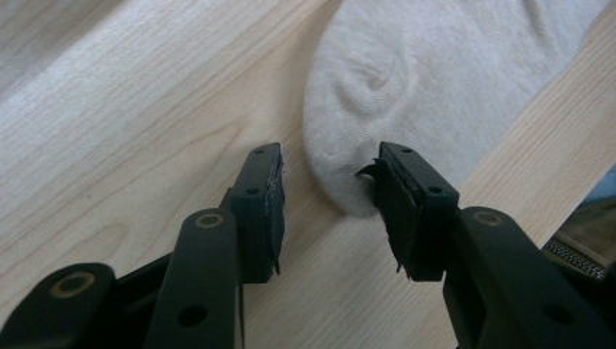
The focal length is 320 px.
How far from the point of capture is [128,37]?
9.6 centimetres

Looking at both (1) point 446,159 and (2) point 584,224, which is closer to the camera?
(1) point 446,159

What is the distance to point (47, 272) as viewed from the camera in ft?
0.31

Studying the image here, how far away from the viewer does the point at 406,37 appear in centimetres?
11.6

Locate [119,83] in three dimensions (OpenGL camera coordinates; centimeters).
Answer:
(-5.8, 2.8, -9.6)

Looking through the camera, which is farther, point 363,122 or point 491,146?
point 491,146

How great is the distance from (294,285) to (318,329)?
0.065ft

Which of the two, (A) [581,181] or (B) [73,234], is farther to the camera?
(A) [581,181]

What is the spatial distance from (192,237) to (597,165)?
6.89 inches

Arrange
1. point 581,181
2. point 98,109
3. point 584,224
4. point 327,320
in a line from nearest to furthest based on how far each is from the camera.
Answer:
1. point 98,109
2. point 327,320
3. point 581,181
4. point 584,224

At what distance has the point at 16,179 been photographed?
0.09 m

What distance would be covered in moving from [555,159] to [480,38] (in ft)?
0.21

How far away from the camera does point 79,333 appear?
0.04 meters

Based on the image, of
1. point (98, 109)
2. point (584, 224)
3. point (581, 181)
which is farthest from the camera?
point (584, 224)

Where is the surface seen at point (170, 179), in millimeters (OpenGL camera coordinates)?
(-44, -2, -101)

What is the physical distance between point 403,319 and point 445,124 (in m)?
0.08

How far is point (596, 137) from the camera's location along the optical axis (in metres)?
0.14

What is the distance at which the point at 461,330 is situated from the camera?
2.68 inches

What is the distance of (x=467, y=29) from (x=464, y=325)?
0.357 feet

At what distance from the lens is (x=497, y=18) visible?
12.4 cm

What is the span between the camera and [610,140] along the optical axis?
0.14 meters

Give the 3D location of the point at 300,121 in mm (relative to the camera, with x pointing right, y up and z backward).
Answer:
(-3, 19, -110)

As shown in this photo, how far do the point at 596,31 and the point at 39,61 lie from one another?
0.21m
